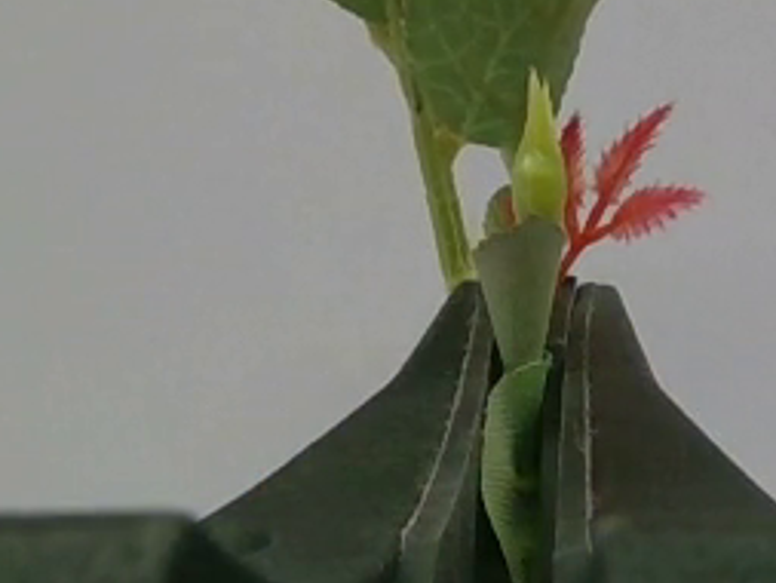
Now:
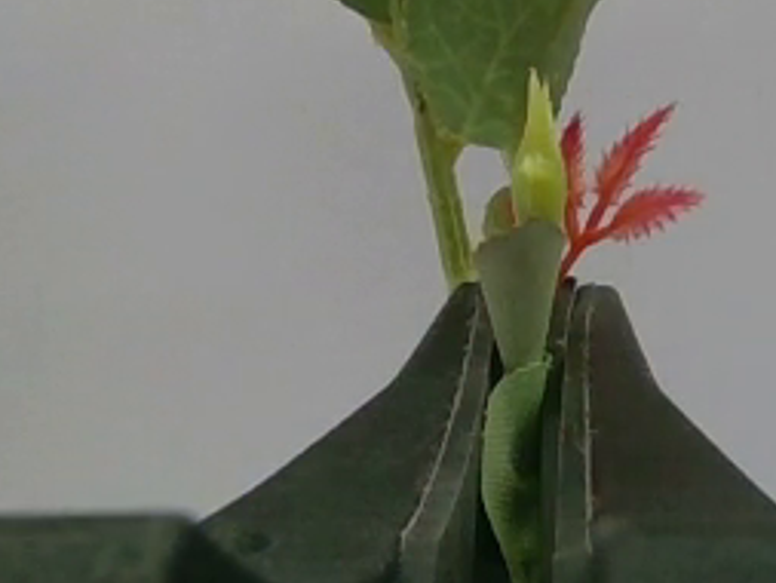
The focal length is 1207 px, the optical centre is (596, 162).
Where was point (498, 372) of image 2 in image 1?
on the gripper
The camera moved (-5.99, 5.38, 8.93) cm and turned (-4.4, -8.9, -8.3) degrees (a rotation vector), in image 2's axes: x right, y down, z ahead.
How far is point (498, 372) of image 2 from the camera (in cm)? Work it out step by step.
In image 1: it moves with the camera, so can't triangulate
Estimated depth ≈ 11.3 cm
